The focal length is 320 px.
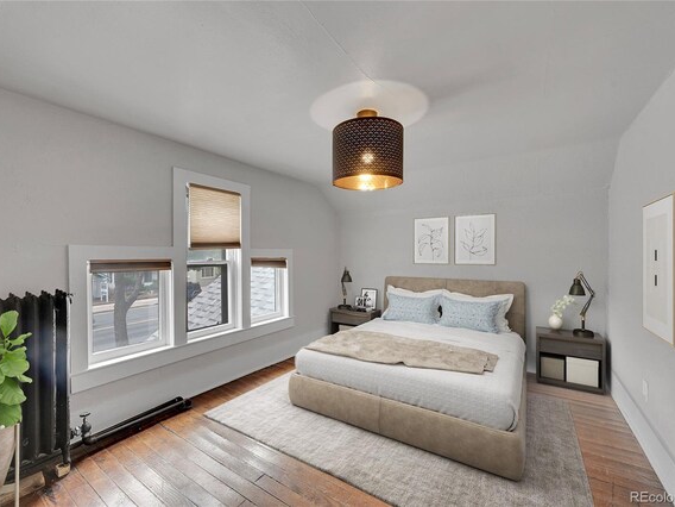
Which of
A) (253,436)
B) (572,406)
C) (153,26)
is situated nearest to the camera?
(153,26)

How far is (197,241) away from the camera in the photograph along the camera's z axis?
3.11 metres

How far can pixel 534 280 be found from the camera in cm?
390

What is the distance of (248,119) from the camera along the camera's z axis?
246cm

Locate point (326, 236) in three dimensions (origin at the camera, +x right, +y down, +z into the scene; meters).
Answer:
(-0.19, -0.27, 5.02)

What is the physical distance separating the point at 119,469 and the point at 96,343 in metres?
0.97

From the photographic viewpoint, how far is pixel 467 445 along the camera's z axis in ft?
6.93

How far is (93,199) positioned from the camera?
2.37 m

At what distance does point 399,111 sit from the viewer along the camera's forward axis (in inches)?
91.3

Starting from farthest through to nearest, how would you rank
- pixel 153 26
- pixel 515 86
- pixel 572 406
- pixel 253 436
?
1. pixel 572 406
2. pixel 253 436
3. pixel 515 86
4. pixel 153 26

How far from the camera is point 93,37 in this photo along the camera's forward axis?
1483 mm

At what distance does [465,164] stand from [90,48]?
11.2 ft

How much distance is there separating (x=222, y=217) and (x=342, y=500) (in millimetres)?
2676

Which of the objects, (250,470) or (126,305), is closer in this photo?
(250,470)

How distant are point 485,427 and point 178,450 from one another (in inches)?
83.9

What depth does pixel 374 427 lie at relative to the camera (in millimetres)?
2486

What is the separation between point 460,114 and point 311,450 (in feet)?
8.78

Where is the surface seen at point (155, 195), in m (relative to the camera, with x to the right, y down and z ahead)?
(-1.63, -0.51, 2.78)

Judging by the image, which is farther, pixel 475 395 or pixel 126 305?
pixel 126 305

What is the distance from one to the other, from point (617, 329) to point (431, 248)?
2076 mm

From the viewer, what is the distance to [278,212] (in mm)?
4081

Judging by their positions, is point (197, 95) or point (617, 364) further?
point (617, 364)

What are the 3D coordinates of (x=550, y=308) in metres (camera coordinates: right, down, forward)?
(2.48, 0.65, 3.80)
